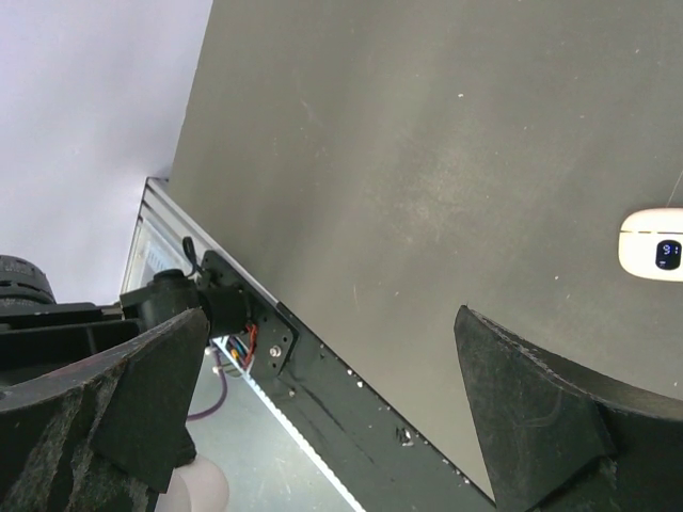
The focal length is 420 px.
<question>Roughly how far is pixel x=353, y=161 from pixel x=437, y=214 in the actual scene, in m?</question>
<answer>0.108 meters</answer>
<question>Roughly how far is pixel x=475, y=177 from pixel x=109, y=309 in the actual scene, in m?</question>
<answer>0.284 meters</answer>
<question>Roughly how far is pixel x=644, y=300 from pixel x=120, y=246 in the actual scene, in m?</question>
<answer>0.735 meters</answer>
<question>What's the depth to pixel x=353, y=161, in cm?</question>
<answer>42.6 centimeters</answer>
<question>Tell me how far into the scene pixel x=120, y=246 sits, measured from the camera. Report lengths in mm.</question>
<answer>718 millimeters</answer>
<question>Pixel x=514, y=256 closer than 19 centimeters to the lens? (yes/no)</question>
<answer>no</answer>
